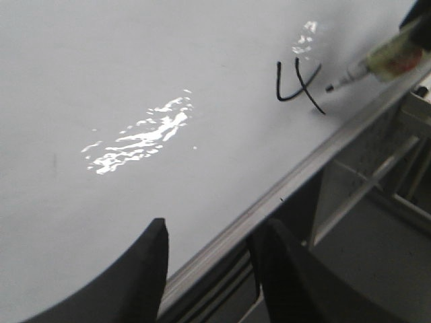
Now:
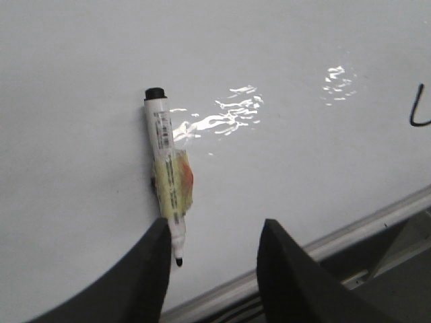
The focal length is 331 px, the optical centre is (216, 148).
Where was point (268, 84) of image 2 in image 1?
[126, 93]
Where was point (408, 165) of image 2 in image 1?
[287, 138]
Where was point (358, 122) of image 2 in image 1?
[229, 109]
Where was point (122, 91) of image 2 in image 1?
out of view
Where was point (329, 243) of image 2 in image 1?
[234, 232]
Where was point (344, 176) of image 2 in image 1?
[230, 164]
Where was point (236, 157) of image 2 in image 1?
[111, 174]
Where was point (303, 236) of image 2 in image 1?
[206, 233]
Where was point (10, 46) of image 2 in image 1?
out of view
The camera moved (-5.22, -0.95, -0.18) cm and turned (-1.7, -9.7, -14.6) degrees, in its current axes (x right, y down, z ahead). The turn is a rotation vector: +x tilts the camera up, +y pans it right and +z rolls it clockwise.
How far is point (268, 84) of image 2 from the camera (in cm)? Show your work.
Same point in image 1: (126, 93)
Lens distortion: small
With the camera's turn undone = (126, 93) rotated by (1.7, 9.7, 14.6) degrees = (201, 71)
Disparity in x = 201 - 268 = -67 px
Pixels from centre = 201 - 216 = -15 px
Depth = (focal length × move right - pixels from centre × move ahead) / disparity = (331 × (-5.22) - (-15) × (-0.18)) / (-67) = (-1727.82 - 2.7) / (-67) = -1730.52 / (-67) = 25.8 cm
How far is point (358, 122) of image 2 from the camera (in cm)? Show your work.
Same point in image 1: (229, 109)
Lens distortion: small
With the camera's turn undone = (229, 109) rotated by (1.7, 9.7, 14.6) degrees = (297, 110)
Disparity in x = 297 - 358 = -61 px
Pixels from centre = 297 - 216 = 81 px
Depth = (focal length × move right - pixels from centre × move ahead) / disparity = (331 × (-5.22) - 81 × (-0.18)) / (-61) = (-1727.82 - (-14.58)) / (-61) = -1713.24 / (-61) = 28.1 cm
